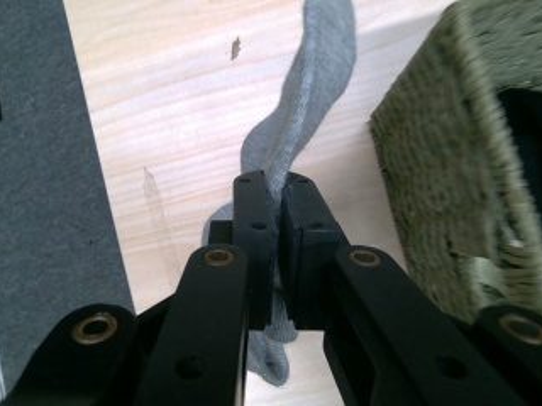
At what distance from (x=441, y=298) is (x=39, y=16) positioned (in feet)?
3.765

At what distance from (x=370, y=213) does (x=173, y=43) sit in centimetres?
17.8

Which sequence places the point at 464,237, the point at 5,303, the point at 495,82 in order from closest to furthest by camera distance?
the point at 464,237 < the point at 495,82 < the point at 5,303

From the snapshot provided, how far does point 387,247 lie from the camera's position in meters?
0.240

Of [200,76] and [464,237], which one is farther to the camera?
[200,76]

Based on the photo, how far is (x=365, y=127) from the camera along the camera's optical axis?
246 millimetres

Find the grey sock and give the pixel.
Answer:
(310, 110)

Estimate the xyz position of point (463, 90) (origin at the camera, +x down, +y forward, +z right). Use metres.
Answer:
(-0.040, 0.133, 0.067)

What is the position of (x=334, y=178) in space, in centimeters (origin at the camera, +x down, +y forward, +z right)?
(-1.6, 24.4, 4.1)

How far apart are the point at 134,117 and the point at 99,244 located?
2.402ft

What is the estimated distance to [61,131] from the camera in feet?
2.966

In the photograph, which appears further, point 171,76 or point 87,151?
point 87,151

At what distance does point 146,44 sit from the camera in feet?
0.830

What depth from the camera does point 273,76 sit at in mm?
249

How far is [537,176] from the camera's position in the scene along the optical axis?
209 mm

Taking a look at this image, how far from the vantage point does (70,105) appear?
0.908 meters

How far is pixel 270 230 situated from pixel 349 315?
0.027m

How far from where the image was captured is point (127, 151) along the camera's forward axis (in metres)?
0.248
